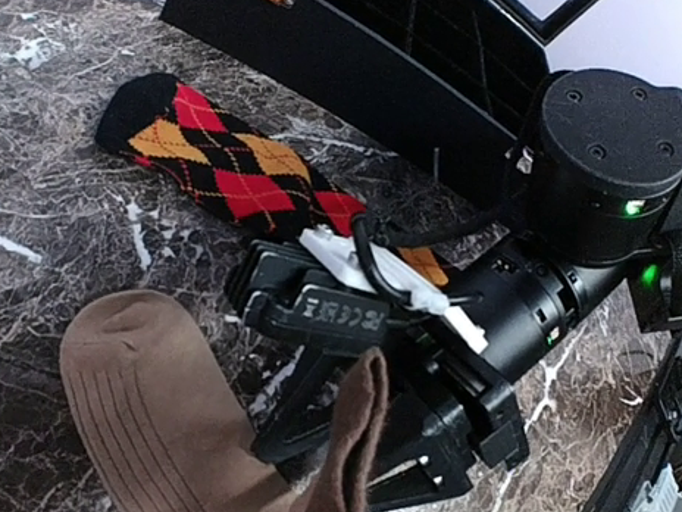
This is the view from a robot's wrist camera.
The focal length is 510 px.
From where this photo was taken, how far away is pixel [353, 474]? (in cm) approx. 9.7 centimeters
how far away is pixel [196, 222] from the camera in this shot
(in cm) approx. 27.1 centimeters
What distance separates pixel [518, 336] from the camera? (in cm) approx. 20.3 centimeters
